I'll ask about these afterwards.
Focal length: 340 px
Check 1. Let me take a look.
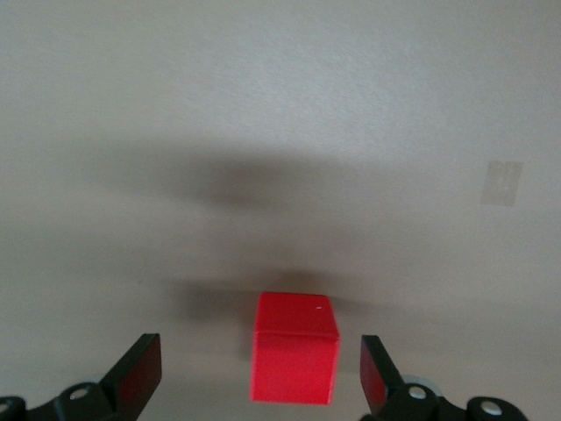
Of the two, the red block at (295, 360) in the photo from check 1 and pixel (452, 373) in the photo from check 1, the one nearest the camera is the red block at (295, 360) in the photo from check 1.
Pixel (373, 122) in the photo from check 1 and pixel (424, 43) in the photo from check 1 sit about 0.05 meters from each other.
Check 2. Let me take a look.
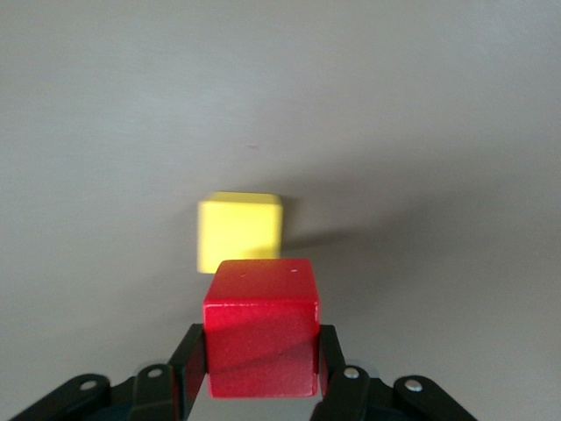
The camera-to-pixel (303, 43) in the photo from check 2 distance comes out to 0.25 meters.
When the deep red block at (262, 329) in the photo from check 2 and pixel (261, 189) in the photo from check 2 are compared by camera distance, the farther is pixel (261, 189) in the photo from check 2.
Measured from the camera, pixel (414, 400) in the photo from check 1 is 0.10 meters away.
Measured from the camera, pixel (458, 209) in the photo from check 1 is 0.22 meters away.
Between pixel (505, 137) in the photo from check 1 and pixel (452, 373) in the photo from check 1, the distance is 0.17 meters.
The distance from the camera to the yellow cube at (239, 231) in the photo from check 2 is 0.23 meters.
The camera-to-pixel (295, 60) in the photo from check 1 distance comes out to 0.20 meters.
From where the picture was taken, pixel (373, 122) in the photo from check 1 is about 0.21 meters away.
